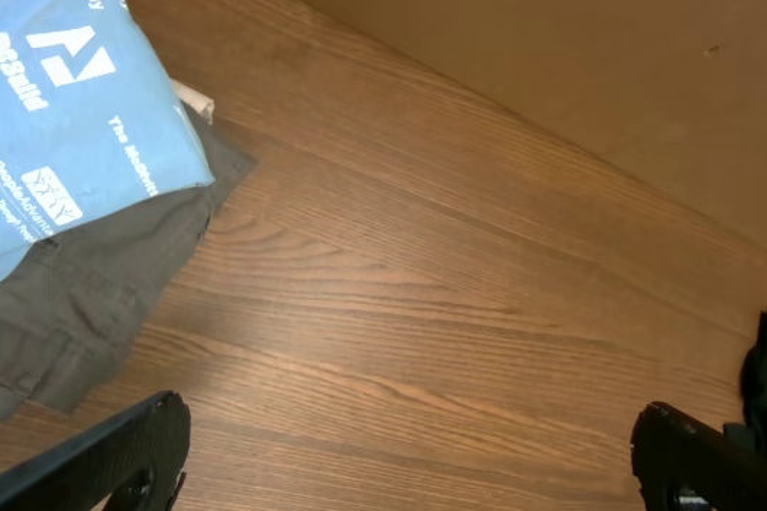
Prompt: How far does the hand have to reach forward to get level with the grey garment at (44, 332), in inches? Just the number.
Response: 7.9

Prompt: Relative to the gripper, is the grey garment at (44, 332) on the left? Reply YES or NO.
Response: YES.

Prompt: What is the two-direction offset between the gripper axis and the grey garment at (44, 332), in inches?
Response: 10.3 to the left / 4.9 down

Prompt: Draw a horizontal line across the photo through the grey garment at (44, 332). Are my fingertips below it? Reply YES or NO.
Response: YES.

